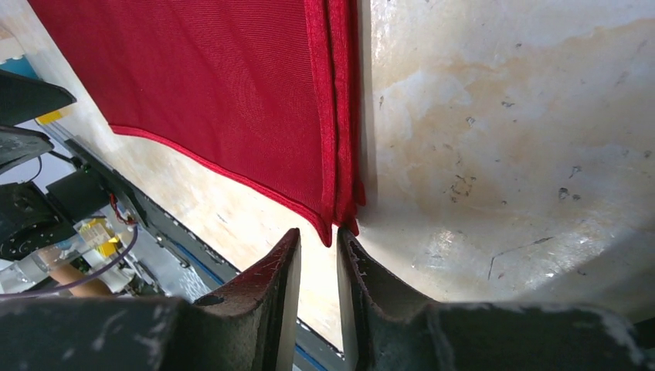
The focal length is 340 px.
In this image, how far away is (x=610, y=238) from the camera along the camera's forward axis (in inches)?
3.21

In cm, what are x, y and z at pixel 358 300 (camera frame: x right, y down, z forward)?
(0.7, 2.5, 7.3)

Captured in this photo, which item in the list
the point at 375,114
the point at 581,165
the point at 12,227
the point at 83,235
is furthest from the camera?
the point at 83,235

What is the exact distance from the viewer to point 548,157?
0.264 feet

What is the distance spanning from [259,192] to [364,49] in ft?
0.354

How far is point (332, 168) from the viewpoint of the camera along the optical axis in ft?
0.403

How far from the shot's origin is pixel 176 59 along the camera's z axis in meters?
0.162

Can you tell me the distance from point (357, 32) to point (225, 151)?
0.115 metres

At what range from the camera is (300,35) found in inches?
4.11

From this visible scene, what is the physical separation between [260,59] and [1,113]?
23.8 cm

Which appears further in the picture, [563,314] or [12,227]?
[12,227]

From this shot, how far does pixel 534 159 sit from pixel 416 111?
3.3cm

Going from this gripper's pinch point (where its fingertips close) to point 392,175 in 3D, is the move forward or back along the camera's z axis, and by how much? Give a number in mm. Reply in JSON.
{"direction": "back", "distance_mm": 31}

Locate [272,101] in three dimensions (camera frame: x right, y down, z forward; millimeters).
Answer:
(-22, -34, 132)

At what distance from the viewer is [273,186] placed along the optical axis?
0.171 metres

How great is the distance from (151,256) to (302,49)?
0.654m

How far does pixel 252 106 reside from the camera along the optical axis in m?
0.143

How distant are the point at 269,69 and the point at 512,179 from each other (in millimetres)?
88

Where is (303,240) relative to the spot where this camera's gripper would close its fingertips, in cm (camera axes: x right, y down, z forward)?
(-1.0, 1.0, 4.6)

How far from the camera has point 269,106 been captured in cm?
13.5

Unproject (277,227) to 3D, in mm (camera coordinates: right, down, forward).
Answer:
(-31, 25, 208)

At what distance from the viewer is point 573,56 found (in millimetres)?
66

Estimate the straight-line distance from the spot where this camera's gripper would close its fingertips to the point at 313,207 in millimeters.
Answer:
12

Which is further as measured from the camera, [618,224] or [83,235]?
[83,235]

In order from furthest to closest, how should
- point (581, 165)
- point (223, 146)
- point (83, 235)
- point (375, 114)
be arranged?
1. point (83, 235)
2. point (223, 146)
3. point (375, 114)
4. point (581, 165)

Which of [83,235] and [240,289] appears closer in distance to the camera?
[240,289]

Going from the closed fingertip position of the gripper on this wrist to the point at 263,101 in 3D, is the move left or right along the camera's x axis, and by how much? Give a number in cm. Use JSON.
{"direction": "left", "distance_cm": 2.2}
